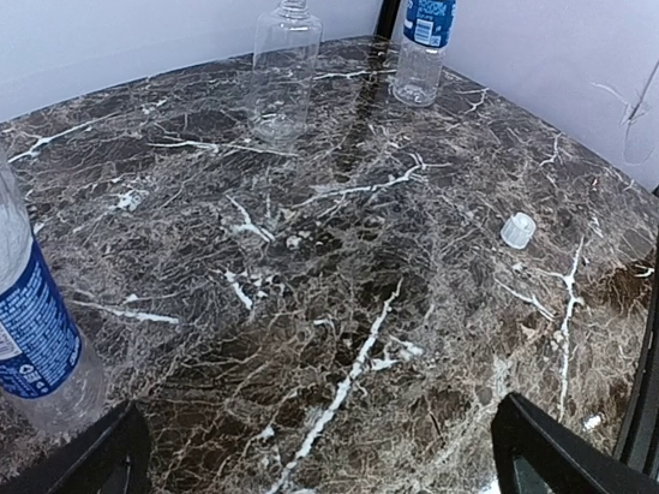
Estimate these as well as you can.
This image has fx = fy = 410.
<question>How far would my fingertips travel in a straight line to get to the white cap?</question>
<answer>36.5 centimetres</answer>
